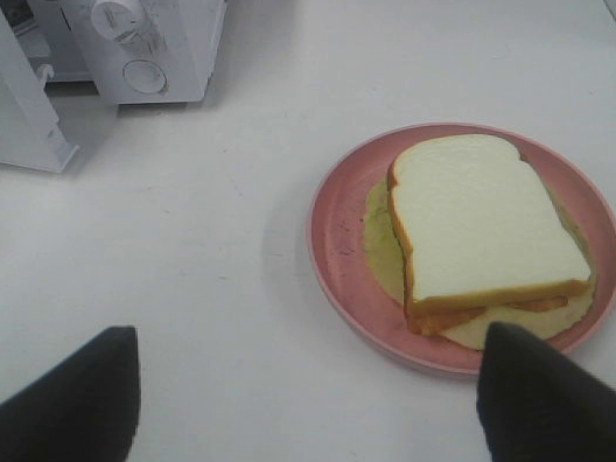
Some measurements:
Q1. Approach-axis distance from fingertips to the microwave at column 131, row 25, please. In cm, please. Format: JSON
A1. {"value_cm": 36.8}

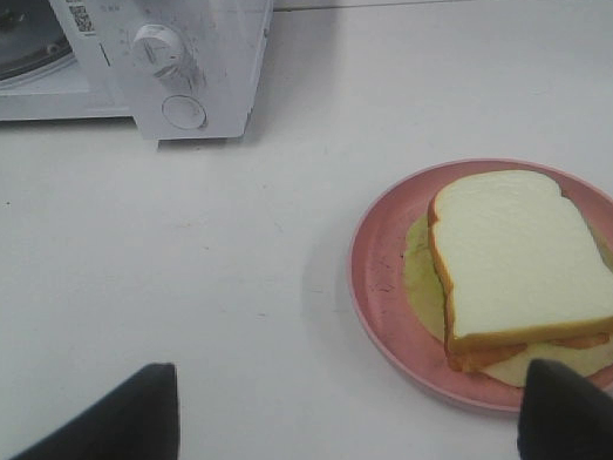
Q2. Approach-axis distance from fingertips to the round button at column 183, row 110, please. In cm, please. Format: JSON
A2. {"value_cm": 41.3}

